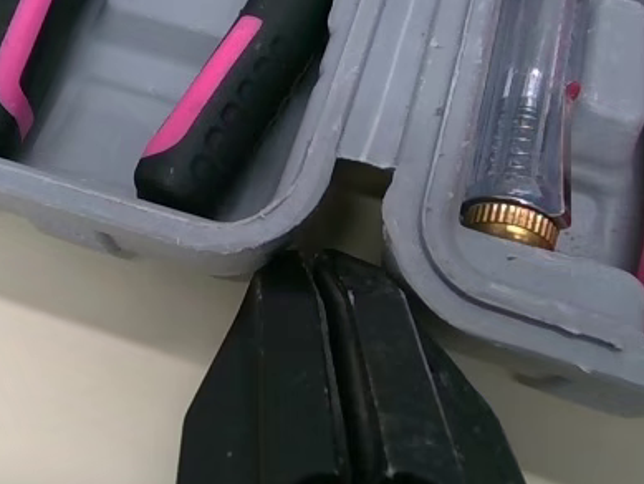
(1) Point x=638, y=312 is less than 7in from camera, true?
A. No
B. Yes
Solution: B.
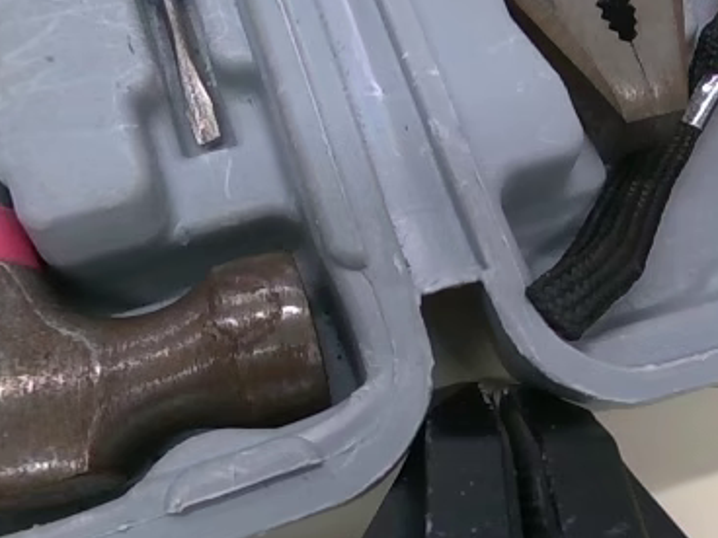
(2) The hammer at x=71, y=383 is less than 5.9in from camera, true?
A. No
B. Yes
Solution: B.
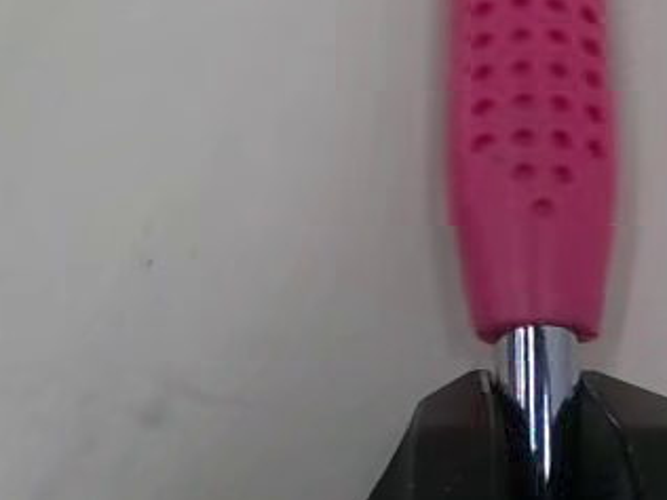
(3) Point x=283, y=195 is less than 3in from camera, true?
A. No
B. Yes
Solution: A.
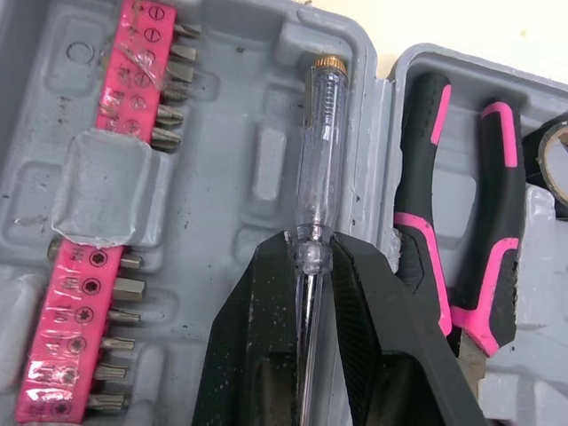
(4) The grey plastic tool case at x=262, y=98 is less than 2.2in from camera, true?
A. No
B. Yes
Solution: A.
